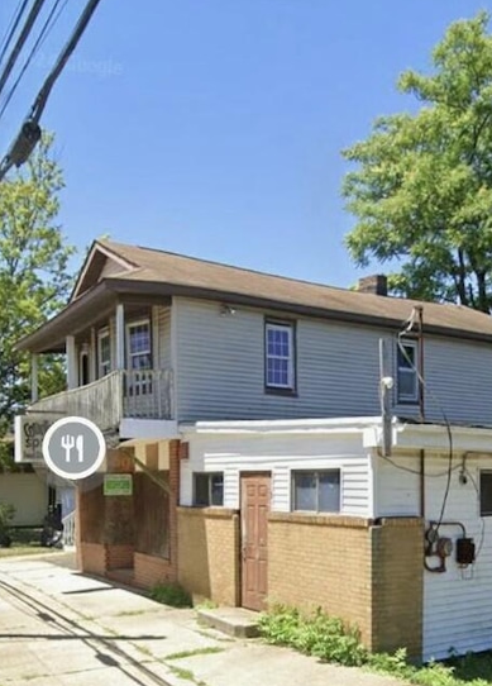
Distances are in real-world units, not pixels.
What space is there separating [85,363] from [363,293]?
345 inches

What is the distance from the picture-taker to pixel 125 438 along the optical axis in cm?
1278

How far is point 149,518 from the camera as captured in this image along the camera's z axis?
14.6m

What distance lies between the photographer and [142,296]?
13.7 metres

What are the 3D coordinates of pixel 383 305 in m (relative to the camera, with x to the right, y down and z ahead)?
(3.74, -0.98, 19.98)

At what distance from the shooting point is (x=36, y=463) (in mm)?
19009

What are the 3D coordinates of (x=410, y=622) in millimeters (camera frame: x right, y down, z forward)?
(2116, 3586, 9051)

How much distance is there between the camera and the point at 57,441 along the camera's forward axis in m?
8.29

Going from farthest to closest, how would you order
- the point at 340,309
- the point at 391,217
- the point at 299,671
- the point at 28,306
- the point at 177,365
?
the point at 391,217 → the point at 28,306 → the point at 340,309 → the point at 177,365 → the point at 299,671

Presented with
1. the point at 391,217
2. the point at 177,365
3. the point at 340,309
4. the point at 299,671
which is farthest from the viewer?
the point at 391,217

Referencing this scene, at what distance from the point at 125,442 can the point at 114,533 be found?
9.57 feet

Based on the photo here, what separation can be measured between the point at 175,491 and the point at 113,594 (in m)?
2.57

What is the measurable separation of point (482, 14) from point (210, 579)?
29.2 metres

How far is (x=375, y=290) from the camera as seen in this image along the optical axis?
912 inches

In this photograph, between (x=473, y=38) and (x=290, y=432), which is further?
(x=473, y=38)

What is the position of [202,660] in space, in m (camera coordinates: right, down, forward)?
(-0.53, 3.89, 8.55)

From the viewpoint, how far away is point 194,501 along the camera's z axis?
12.7m

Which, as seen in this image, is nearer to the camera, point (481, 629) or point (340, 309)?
point (481, 629)

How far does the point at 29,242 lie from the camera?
30.7 m

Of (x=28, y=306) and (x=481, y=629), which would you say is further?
(x=28, y=306)

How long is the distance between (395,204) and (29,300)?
1553 centimetres

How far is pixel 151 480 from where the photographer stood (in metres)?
14.5

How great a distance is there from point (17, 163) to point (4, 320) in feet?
64.3
